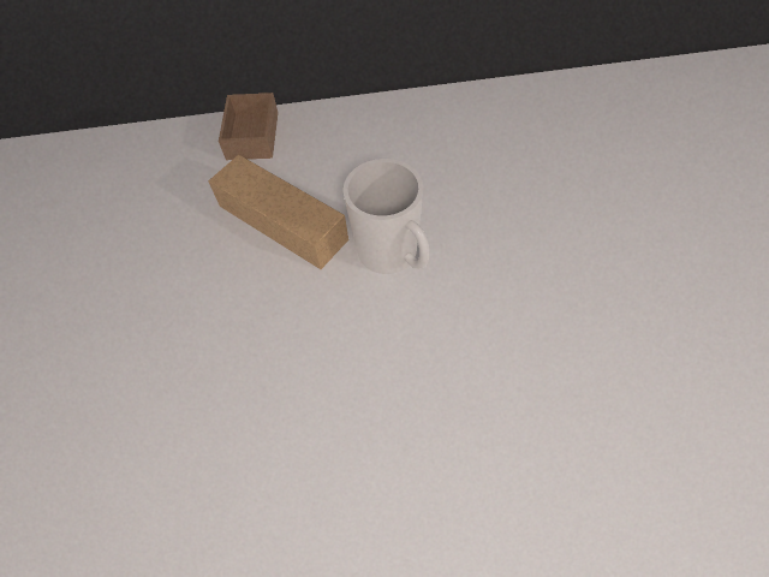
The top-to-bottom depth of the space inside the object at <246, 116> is 29 millimeters.
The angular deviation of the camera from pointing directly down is 31 degrees.
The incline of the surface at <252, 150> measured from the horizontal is 90 degrees.
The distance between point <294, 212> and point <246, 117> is 224 millimeters.
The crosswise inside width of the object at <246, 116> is 53 millimeters.
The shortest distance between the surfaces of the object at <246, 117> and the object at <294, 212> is 37 millimeters.
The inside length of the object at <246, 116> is 77 millimeters.
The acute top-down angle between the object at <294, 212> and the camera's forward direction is 50 degrees.
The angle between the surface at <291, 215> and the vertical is 90 degrees.
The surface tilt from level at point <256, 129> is 0 degrees.
